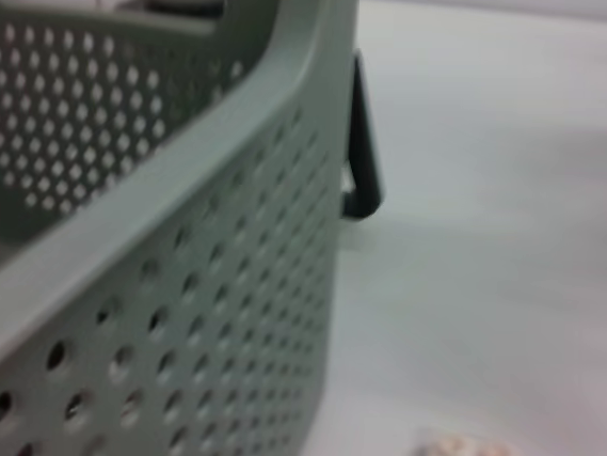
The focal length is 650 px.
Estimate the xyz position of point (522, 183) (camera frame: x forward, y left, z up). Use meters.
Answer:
(0.399, -0.132, 0.027)

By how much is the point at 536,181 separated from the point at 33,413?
0.37 m

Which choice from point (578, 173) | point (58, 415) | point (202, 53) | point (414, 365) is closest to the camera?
point (58, 415)

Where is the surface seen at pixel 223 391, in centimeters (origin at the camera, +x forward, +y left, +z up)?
(14.3, 1.8, -3.6)

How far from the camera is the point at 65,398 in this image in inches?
3.59

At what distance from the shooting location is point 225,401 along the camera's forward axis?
0.15 meters

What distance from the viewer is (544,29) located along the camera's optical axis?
63.4 cm

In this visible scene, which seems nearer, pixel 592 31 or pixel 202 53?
pixel 202 53

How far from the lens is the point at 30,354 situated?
8.2cm

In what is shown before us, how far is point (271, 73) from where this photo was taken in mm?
123

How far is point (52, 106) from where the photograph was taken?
0.937ft

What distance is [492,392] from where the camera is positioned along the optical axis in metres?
0.27

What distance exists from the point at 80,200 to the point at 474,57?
0.40 meters

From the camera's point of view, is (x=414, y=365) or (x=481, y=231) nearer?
(x=414, y=365)

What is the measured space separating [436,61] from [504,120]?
0.406ft

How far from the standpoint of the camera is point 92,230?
0.271 ft

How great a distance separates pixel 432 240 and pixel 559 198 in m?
0.09
